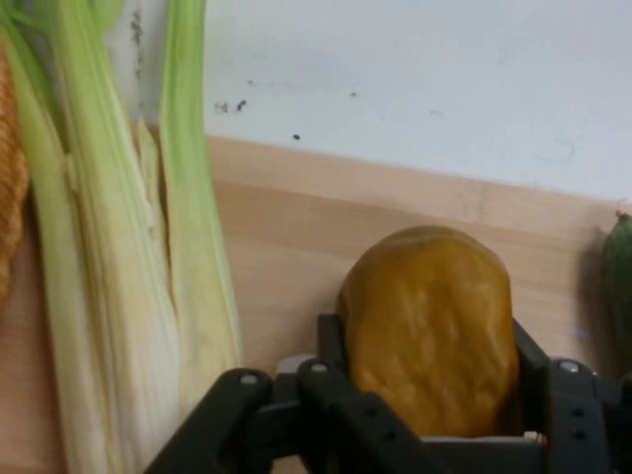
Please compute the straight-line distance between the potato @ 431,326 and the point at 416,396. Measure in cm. 1.8cm
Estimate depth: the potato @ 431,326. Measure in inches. 5.9in
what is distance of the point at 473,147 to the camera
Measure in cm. 27.8cm
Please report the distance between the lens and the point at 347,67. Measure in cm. 29.0cm
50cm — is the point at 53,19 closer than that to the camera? yes
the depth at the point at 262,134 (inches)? 10.8in
